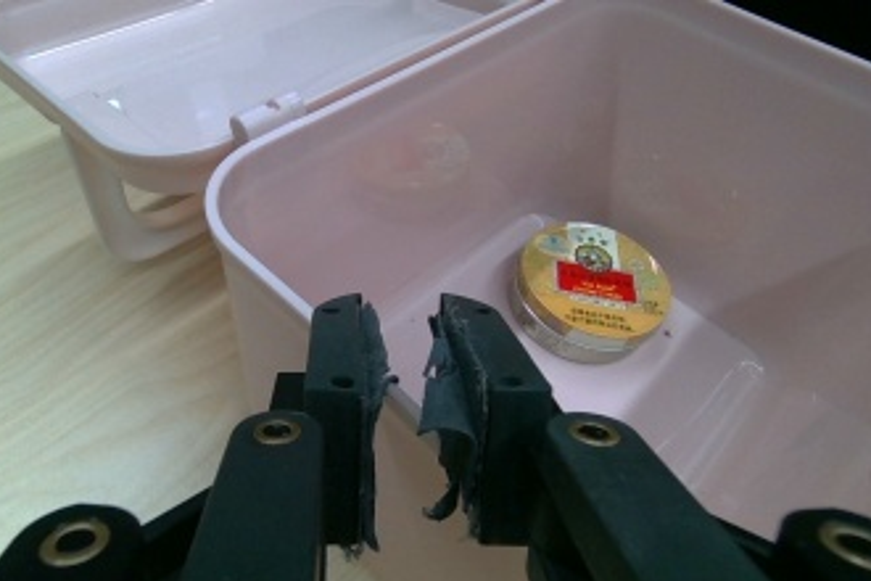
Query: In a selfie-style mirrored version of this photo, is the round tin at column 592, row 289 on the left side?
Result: Yes
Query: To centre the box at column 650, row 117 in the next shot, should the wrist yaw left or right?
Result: Right
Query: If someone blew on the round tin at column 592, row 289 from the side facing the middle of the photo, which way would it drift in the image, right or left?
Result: Right
